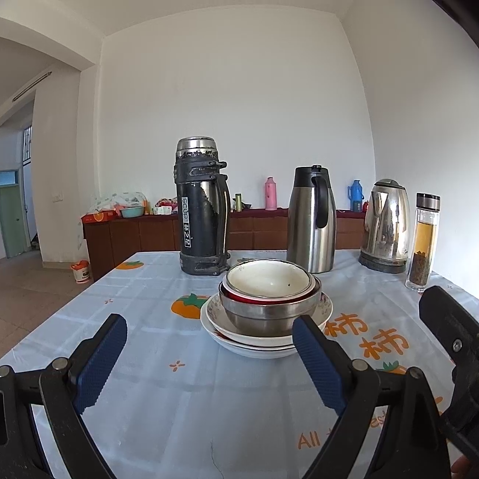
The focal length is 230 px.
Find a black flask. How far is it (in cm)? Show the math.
Location: (202, 206)
Endpoints: (178, 208), (230, 204)
Apparent span = sqrt((230 - 178)**2 + (208 - 204)**2) = 52 px
True span ~ 12.3 cm
Distance from the camera = focal length * true span / apparent span = 230 * 12.3 / 52 = 54.4 cm
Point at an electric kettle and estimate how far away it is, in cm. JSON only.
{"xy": [385, 227], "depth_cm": 46.9}
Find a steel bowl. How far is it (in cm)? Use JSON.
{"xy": [265, 317], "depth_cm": 22.7}
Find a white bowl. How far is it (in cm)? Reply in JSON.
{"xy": [268, 278], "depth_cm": 30.9}
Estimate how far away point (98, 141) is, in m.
2.59
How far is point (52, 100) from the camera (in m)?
2.45
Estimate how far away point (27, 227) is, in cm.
447.2
